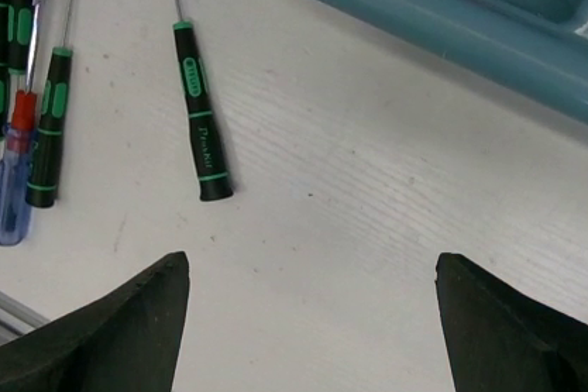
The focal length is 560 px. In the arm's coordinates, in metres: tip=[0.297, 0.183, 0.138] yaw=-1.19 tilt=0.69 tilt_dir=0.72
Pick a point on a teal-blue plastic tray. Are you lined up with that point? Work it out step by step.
Teal-blue plastic tray: pixel (464, 28)
Spot straight below the gripper: (388, 170)
Error right in the image ≈ 0.037 m
Error up in the image ≈ 0.065 m
Image right, in the arm's axes = (cos(yaw), sin(yaw)) = (cos(-1.19), sin(-1.19)) = (0.372, -0.928)
Image up, in the arm's axes = (-sin(yaw), cos(yaw)) = (0.928, 0.372)
Move = error right * image right + error up * image up = 0.037 * (0.372, -0.928) + 0.065 * (0.928, 0.372) = (0.074, -0.010) m
Goal = tip + move = (0.297, 0.183) + (0.074, -0.010) = (0.371, 0.173) m
Length of the move = sqrt(0.074^2 + (-0.010)^2) = 0.075 m
Lined up (within 0.02 m)? 0.075 >= 0.02, so no
